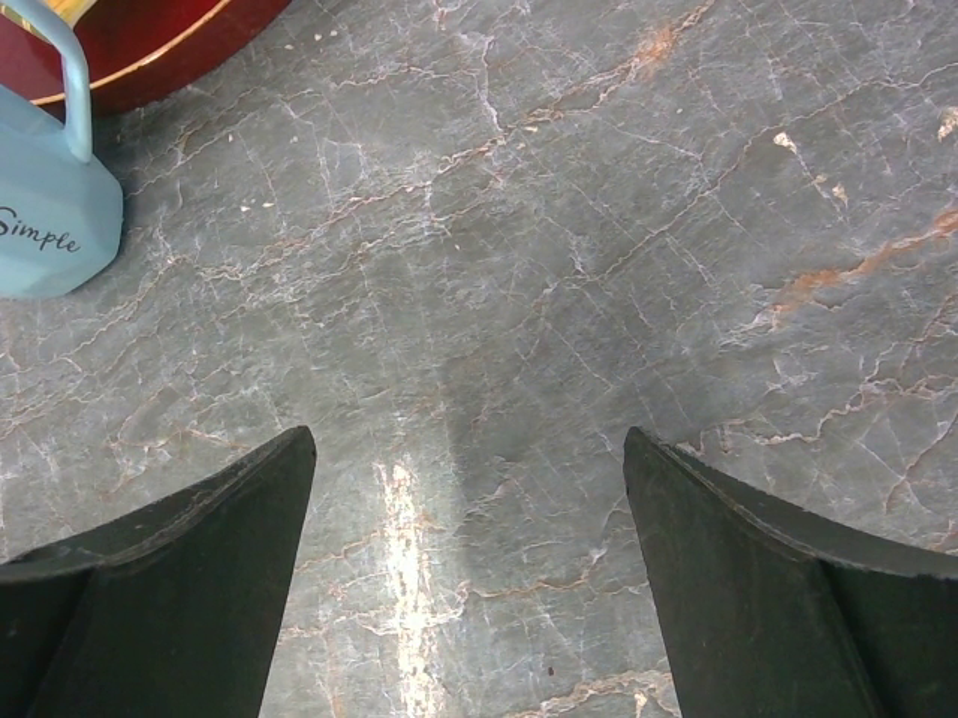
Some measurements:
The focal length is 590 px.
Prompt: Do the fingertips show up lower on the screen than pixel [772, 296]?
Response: yes

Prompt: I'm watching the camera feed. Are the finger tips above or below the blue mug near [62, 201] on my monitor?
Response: below

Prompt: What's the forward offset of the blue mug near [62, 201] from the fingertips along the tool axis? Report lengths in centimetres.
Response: 10.0

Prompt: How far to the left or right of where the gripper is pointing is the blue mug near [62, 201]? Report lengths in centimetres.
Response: left 14.7

